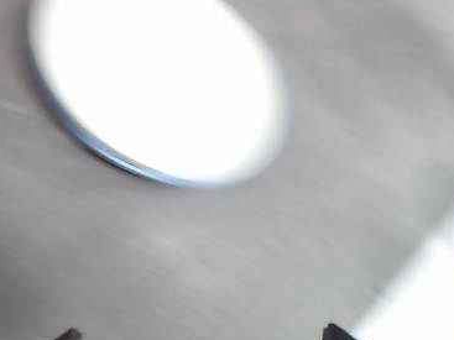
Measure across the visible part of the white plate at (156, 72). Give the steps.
Real size ~ 23.7 cm
Edge pixels: (31, 12), (282, 137)
Size in pixels = sqrt((282 - 31)**2 + (137 - 12)**2) = 280 px
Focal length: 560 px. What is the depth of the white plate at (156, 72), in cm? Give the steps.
Depth = focal length * real size / size in pixels = 560 * 23.7 / 280 = 47.4 cm
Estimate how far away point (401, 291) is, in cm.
49.5
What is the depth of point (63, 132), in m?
0.420
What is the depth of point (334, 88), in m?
0.570
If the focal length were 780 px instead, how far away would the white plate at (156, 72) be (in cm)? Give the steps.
Depth = focal length * real size / size in pixels = 780 * 23.7 / 280 = 66.0 cm
